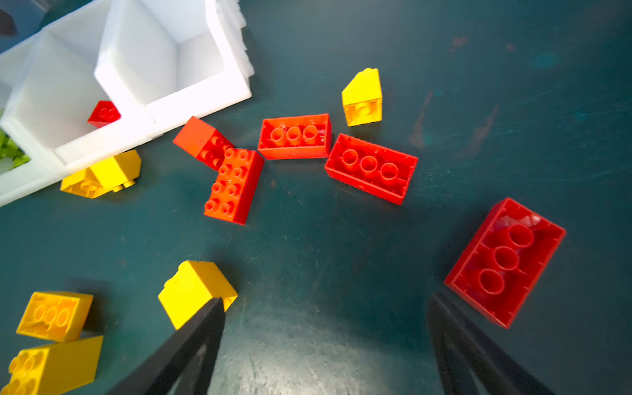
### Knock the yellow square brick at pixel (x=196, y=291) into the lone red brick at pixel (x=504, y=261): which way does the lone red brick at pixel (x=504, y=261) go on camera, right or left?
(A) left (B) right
(B) right

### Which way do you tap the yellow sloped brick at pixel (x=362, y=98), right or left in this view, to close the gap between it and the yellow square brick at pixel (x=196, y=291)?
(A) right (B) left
(B) left

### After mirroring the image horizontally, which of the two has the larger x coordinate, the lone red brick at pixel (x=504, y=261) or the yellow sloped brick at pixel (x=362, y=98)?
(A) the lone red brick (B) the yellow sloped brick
(B) the yellow sloped brick

